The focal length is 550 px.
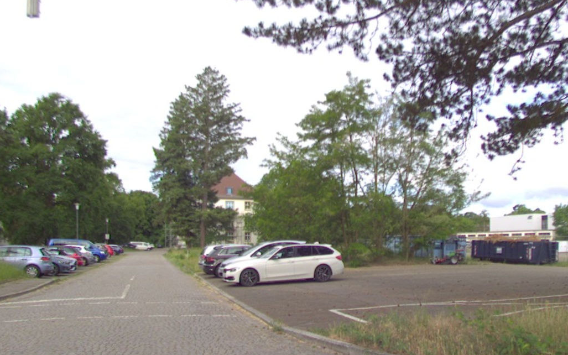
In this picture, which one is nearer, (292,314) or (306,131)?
(292,314)

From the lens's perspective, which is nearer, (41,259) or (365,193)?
(41,259)

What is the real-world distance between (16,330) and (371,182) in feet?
70.6

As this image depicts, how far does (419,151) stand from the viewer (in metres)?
33.9

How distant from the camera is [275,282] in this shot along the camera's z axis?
67.2 feet

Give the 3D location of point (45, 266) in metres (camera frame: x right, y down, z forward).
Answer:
(-10.71, 3.90, 24.83)

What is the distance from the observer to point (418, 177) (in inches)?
1262

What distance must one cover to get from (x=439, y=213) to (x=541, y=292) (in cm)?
1720

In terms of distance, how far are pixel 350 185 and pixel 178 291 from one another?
1747 centimetres

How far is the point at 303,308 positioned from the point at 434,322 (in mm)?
4931

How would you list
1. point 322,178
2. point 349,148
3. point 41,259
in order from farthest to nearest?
point 322,178 → point 349,148 → point 41,259

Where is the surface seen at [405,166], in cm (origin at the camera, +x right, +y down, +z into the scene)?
(718, -59, 3267)

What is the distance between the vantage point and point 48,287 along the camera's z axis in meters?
19.8

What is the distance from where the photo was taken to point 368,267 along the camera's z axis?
2846 centimetres

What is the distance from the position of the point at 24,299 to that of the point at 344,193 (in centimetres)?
1735

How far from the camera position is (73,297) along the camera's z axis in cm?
1531

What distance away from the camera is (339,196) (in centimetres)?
3154

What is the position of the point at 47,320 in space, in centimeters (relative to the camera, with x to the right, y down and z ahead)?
(-449, 264, 1038)

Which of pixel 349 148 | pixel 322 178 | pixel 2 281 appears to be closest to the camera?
pixel 2 281

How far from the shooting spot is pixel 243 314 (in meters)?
12.0

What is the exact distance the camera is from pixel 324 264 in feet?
67.3

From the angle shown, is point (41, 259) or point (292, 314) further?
point (41, 259)

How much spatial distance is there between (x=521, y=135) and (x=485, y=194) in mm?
16457
